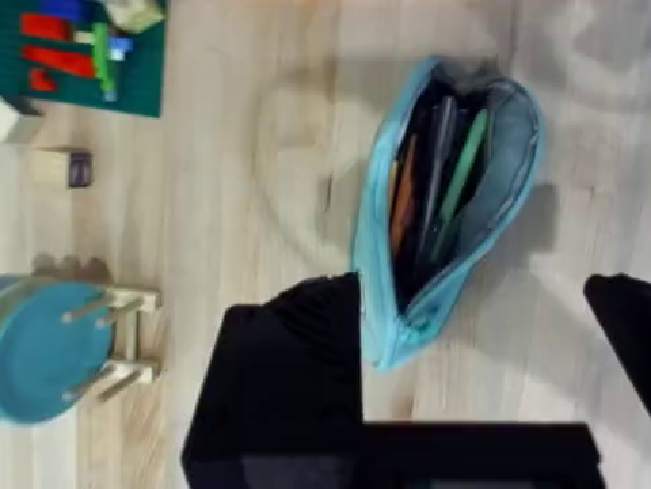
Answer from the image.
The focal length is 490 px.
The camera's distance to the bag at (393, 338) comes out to 33 cm.
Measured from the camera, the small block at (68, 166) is 42 cm away.
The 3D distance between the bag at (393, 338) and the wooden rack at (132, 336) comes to 26 cm.
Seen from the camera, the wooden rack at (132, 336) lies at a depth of 46 cm.
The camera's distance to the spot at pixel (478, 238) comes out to 31 cm.
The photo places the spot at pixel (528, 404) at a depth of 41 cm.
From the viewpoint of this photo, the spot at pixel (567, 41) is 36 cm away.
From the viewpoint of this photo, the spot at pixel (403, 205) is 37 cm away.
